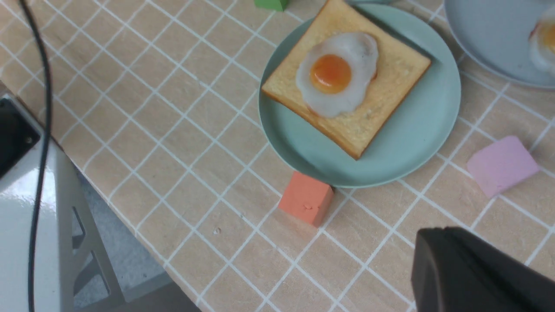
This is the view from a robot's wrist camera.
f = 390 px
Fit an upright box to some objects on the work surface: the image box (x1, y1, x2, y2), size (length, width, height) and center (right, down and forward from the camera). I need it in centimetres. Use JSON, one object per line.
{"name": "pink block", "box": [467, 136, 539, 198], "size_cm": [4.0, 3.5, 3.4], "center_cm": [18.2, 1.1, 32.2]}

